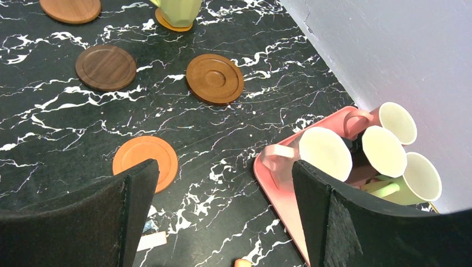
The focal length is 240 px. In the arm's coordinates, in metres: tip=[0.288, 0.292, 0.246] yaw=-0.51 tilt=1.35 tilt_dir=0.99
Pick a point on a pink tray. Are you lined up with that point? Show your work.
Pink tray: at (282, 198)
Spot straight below the gripper: (182, 217)
Error right in the picture ≈ 0.160 m
Error up in the picture ≈ 0.035 m
Picture right, in the arm's axes = (cos(yaw), sin(yaw)) = (cos(-0.51), sin(-0.51)) = (0.873, -0.488)
Picture up, in the arm's axes = (-sin(yaw), cos(yaw)) = (0.488, 0.873)
Move = error right * picture right + error up * picture up = 0.160 * (0.873, -0.488) + 0.035 * (0.488, 0.873) = (0.157, -0.048) m
New position = tip + move = (0.288, 0.292) + (0.157, -0.048) = (0.445, 0.244) m
Length of the move = sqrt(0.157^2 + (-0.048)^2) = 0.164 m
Lined up (within 0.02 m)? 0.164 >= 0.02, so no
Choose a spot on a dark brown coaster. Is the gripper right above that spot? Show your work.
Dark brown coaster: at (105, 64)
Spot straight below the gripper: (182, 217)
Error right in the picture ≈ -0.147 m
Error up in the picture ≈ 0.232 m
Picture right, in the arm's axes = (cos(yaw), sin(yaw)) = (cos(-0.51), sin(-0.51)) = (0.873, -0.488)
Picture up, in the arm's axes = (-sin(yaw), cos(yaw)) = (0.488, 0.873)
Move = error right * picture right + error up * picture up = -0.147 * (0.873, -0.488) + 0.232 * (0.488, 0.873) = (-0.015, 0.274) m
New position = tip + move = (0.288, 0.292) + (-0.015, 0.274) = (0.273, 0.566) m
Length of the move = sqrt((-0.015)^2 + 0.274^2) = 0.274 m
Lined up (within 0.02 m)? 0.274 >= 0.02, so no
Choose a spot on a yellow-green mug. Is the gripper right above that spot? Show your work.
Yellow-green mug: at (181, 19)
Spot straight below the gripper: (182, 217)
Error right in the picture ≈ -0.039 m
Error up in the picture ≈ 0.346 m
Picture right, in the arm's axes = (cos(yaw), sin(yaw)) = (cos(-0.51), sin(-0.51)) = (0.873, -0.488)
Picture up, in the arm's axes = (-sin(yaw), cos(yaw)) = (0.488, 0.873)
Move = error right * picture right + error up * picture up = -0.039 * (0.873, -0.488) + 0.346 * (0.488, 0.873) = (0.135, 0.321) m
New position = tip + move = (0.288, 0.292) + (0.135, 0.321) = (0.423, 0.613) m
Length of the move = sqrt(0.135^2 + 0.321^2) = 0.348 m
Lined up (within 0.02 m)? 0.348 >= 0.02, so no
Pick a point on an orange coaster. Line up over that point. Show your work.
Orange coaster: at (144, 147)
Spot straight below the gripper: (182, 217)
Error right in the picture ≈ -0.064 m
Error up in the picture ≈ 0.096 m
Picture right, in the arm's axes = (cos(yaw), sin(yaw)) = (cos(-0.51), sin(-0.51)) = (0.873, -0.488)
Picture up, in the arm's axes = (-sin(yaw), cos(yaw)) = (0.488, 0.873)
Move = error right * picture right + error up * picture up = -0.064 * (0.873, -0.488) + 0.096 * (0.488, 0.873) = (-0.009, 0.115) m
New position = tip + move = (0.288, 0.292) + (-0.009, 0.115) = (0.279, 0.407) m
Length of the move = sqrt((-0.009)^2 + 0.115^2) = 0.115 m
Lined up before the move (within 0.02 m)? 0.115 >= 0.02, so no
